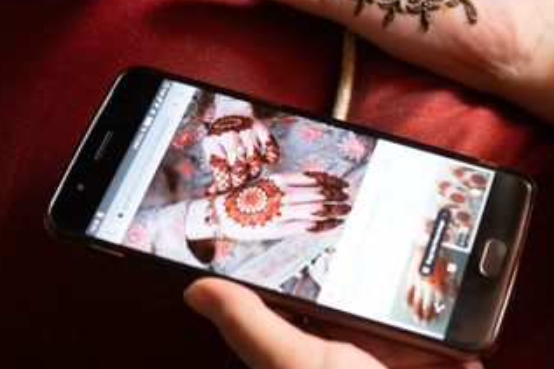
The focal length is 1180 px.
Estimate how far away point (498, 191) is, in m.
0.391
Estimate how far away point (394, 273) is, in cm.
37.6
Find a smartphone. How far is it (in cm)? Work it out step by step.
Position in the image: (299, 208)
Opposite edges: (79, 149), (516, 271)
Size in pixels = √((516 - 79)² + (271 - 149)²) = 454 px
Real size ≈ 14.8 cm
Distance = focal length × real size / size in pixels = 1180 × 14.8 / 454 = 38.5 cm
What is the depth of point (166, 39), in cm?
41.9
